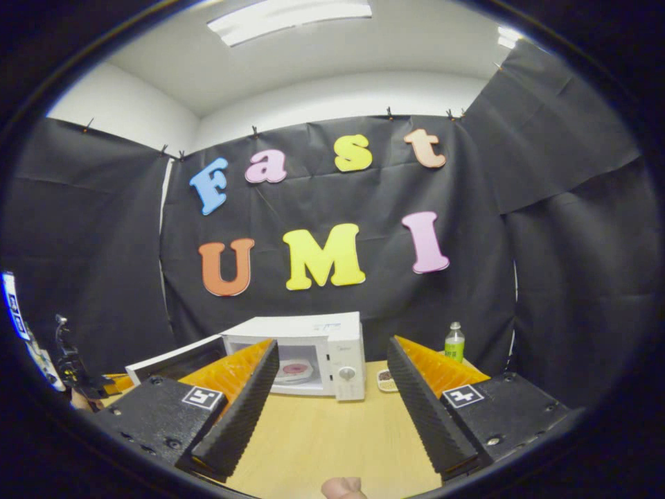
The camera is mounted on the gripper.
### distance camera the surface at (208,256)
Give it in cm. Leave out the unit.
94.0

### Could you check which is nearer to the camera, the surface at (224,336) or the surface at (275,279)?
surface at (224,336)

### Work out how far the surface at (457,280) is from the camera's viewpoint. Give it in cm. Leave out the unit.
83.5

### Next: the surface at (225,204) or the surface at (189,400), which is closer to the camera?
surface at (189,400)

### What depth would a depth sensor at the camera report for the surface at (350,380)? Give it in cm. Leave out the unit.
46.7

